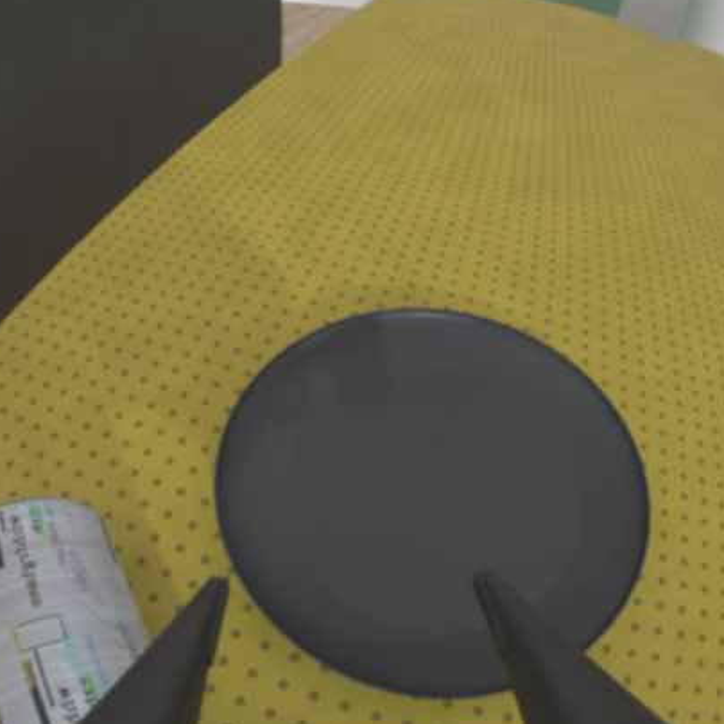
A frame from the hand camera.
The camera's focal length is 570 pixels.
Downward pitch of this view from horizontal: 49 deg
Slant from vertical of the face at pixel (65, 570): 58 deg
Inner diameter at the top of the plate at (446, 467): 210 millimetres
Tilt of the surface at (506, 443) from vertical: 90 deg
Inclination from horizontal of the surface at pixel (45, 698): 3 deg
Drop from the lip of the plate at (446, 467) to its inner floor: 16 millimetres
